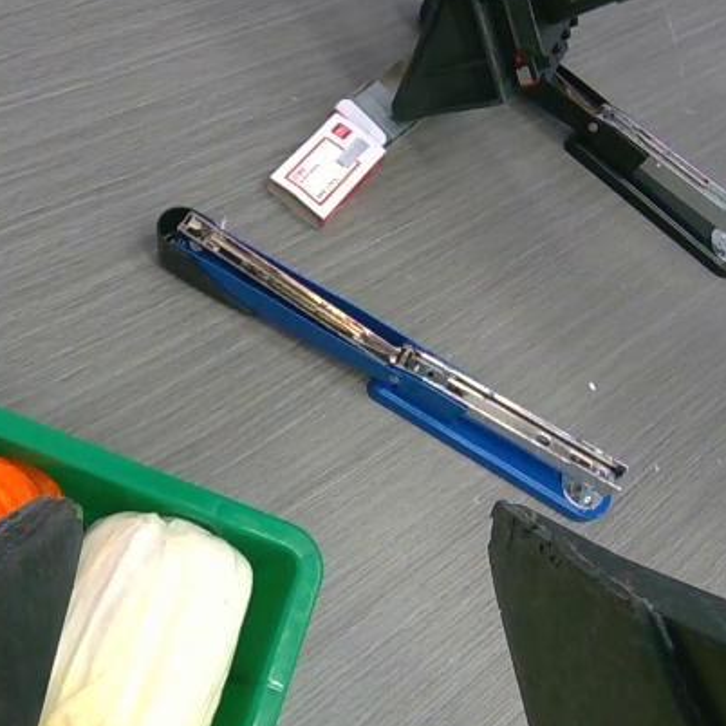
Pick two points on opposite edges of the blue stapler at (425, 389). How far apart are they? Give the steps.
True size ≈ 28.5 cm
Endpoints: (158, 231), (610, 499)
Size in pixels = sqrt((610 - 158)^2 + (499 - 231)^2) = 525 px
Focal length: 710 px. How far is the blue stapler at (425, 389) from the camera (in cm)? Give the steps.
Distance from the camera = focal length * true size / size in pixels = 710 * 28.5 / 525 = 38.5 cm
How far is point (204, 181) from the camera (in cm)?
39.8
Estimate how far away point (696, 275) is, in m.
0.48
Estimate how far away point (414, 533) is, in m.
0.37
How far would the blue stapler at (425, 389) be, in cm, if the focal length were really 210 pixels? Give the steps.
Distance from the camera = focal length * true size / size in pixels = 210 * 28.5 / 525 = 11.4 cm
